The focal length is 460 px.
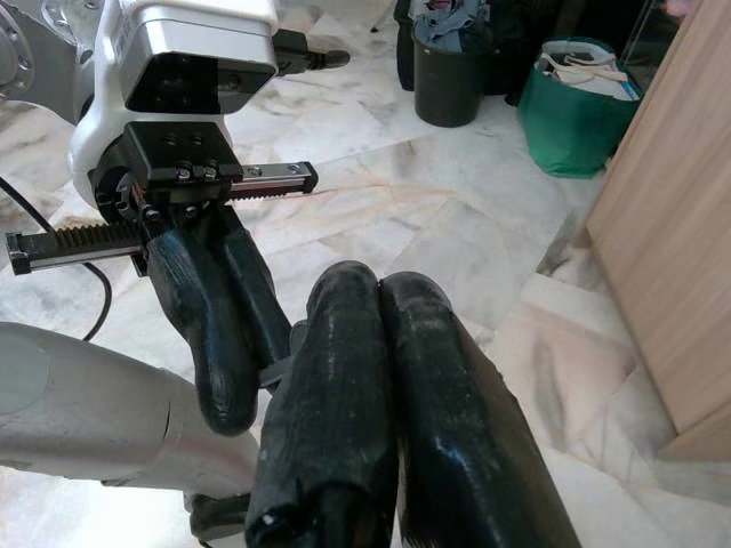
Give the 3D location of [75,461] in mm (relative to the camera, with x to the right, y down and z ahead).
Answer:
(-187, 125, 298)

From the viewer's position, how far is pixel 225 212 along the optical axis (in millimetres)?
188

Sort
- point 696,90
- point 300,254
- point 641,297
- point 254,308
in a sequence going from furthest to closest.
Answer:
point 300,254 > point 641,297 > point 696,90 > point 254,308

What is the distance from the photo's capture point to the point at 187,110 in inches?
6.68

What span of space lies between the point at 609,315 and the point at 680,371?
26.2 centimetres

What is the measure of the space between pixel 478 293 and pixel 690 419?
1.559ft

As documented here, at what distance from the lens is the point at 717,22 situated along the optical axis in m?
0.718

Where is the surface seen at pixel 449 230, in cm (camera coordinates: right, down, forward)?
(23.2, -10.8, 124.9)

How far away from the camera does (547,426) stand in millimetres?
914

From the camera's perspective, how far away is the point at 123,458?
0.320m

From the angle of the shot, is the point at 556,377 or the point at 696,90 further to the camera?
the point at 556,377

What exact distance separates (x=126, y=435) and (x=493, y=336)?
2.801ft

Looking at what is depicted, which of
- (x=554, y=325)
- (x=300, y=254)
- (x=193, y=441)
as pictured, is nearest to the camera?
(x=193, y=441)

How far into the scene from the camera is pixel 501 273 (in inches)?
45.34

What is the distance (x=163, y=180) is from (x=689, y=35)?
3.112 ft

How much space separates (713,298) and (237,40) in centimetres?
85.2

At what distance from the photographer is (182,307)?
16.1 cm

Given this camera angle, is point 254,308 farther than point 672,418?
No

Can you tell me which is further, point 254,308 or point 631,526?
point 631,526

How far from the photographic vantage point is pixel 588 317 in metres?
1.065

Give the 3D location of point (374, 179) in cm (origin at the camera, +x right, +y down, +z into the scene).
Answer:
(3.0, -27.1, 138.2)

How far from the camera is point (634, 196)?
934mm
